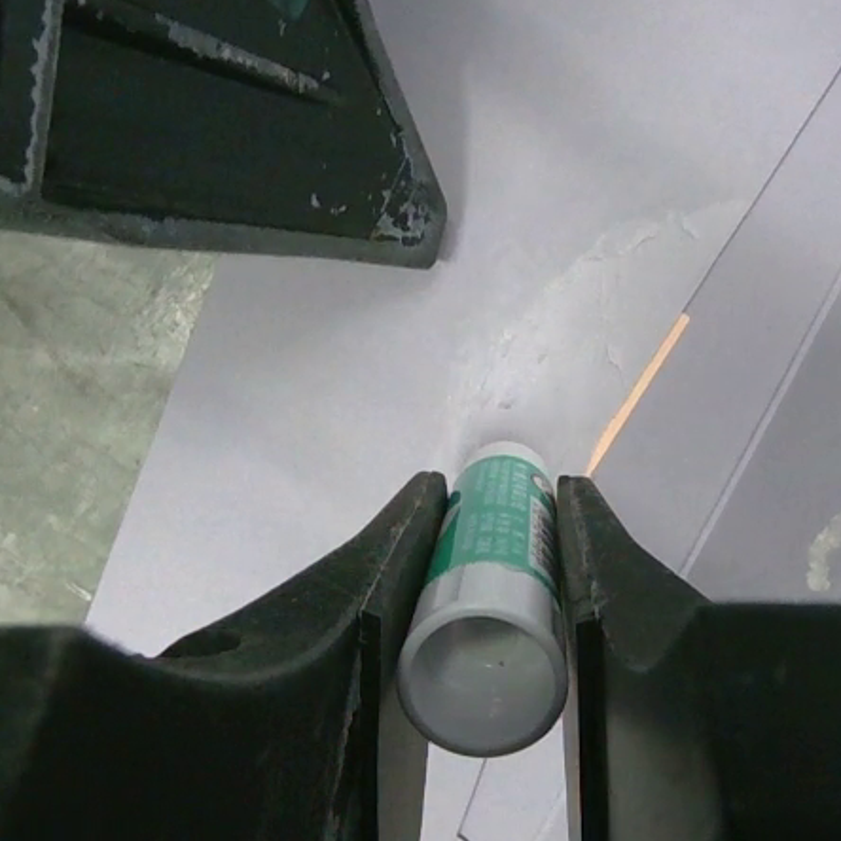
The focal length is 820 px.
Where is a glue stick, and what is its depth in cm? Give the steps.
Pixel: (480, 677)
Opposite edges: (419, 599), (557, 599)
Size in the image = 557 - 419 = 138 px
True size ≈ 1.7 cm
Depth = focal length * true size / size in the image = 820 * 1.7 / 138 = 10.1 cm
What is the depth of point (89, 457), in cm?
17.0
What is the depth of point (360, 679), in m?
0.078
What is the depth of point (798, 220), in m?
0.155
